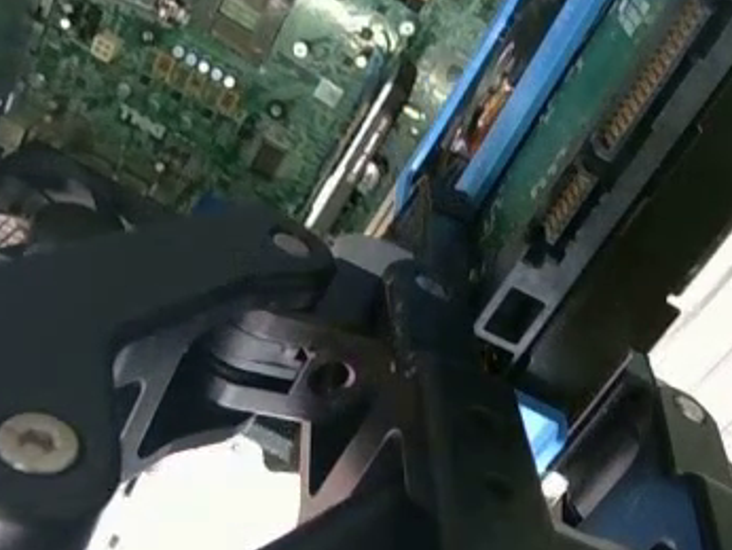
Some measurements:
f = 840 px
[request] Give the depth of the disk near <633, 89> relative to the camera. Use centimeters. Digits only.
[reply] 11.1
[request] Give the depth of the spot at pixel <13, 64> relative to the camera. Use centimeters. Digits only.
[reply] 47.5
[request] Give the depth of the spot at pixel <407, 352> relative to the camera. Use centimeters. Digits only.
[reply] 10.4
